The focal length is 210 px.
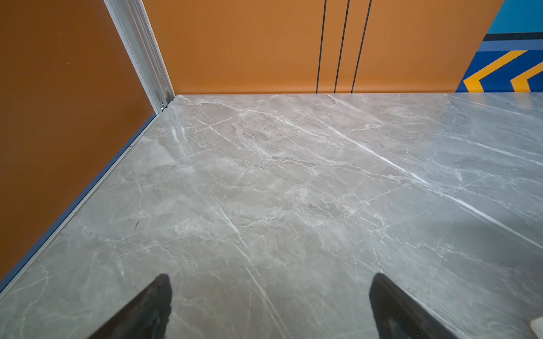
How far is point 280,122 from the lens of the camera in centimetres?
33.5

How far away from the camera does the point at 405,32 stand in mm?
360

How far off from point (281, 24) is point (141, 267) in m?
0.398

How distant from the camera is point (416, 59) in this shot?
0.386m

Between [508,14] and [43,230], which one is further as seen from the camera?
[508,14]

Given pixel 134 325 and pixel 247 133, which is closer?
pixel 134 325

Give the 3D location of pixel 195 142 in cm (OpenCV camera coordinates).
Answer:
(-11.2, -3.7, 30.9)

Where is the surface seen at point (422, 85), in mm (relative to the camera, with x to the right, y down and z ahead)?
(306, -159, 415)

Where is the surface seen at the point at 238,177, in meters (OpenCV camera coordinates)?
(-0.040, 0.009, 0.256)

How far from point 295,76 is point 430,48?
0.810 feet

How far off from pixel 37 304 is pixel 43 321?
1.9 cm

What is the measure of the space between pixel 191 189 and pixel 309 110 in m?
0.229

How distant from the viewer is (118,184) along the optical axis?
0.260m

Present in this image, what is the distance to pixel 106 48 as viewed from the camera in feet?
1.113

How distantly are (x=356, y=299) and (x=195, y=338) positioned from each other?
0.397 ft

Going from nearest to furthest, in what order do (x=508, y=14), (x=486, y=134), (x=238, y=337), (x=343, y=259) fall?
(x=238, y=337) → (x=343, y=259) → (x=486, y=134) → (x=508, y=14)

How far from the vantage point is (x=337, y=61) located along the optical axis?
40.1cm

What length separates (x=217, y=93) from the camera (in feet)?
1.532

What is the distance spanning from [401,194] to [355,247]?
0.086 metres

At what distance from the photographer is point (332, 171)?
9.98 inches

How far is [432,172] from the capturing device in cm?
24.3

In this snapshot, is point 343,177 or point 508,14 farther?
point 508,14

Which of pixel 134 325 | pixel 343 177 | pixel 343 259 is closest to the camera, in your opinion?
pixel 134 325
